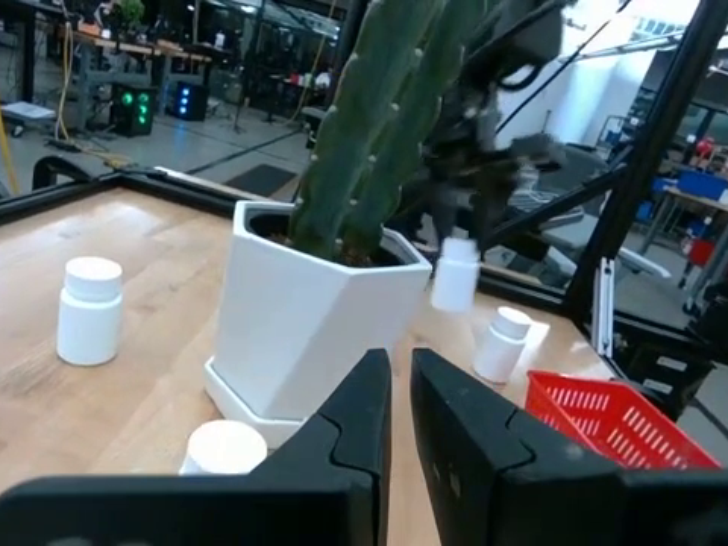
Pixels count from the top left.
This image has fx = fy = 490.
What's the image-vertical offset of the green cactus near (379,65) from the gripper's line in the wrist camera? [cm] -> Up 7.3 cm.
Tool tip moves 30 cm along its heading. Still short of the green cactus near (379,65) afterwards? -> No.
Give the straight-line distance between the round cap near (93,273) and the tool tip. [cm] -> 29.6 cm.
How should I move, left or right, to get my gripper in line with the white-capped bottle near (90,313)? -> Left.
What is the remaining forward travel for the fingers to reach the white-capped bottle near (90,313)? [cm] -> 21.2 cm.
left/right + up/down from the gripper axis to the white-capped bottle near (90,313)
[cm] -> Left 19.2 cm; down 8.3 cm.
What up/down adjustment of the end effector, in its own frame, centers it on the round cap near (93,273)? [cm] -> Down 5.7 cm.
